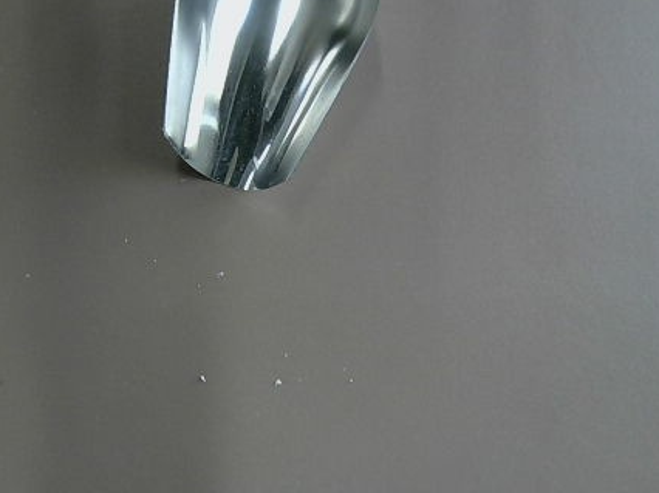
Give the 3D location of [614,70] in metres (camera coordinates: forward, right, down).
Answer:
(0.378, 0.151, -0.093)

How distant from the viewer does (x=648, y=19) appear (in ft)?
1.242

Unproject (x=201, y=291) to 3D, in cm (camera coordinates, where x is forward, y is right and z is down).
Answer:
(37.5, -6.7, 2.3)

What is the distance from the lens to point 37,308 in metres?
0.375

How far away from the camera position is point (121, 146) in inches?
14.89

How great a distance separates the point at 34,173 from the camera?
1.240 ft

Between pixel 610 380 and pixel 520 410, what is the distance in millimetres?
49

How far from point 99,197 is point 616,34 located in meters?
0.287

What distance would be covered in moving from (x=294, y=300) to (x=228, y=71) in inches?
4.78

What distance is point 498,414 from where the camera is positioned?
0.371 metres

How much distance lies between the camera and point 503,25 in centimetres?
37.9

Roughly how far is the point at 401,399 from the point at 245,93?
0.176m

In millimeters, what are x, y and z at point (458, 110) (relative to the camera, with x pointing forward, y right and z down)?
(377, 68, -72)

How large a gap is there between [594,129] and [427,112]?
0.290 feet

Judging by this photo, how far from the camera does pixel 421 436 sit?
0.370 m

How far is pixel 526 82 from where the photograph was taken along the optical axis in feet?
1.239

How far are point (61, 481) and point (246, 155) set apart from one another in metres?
0.194

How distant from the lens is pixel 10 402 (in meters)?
0.372
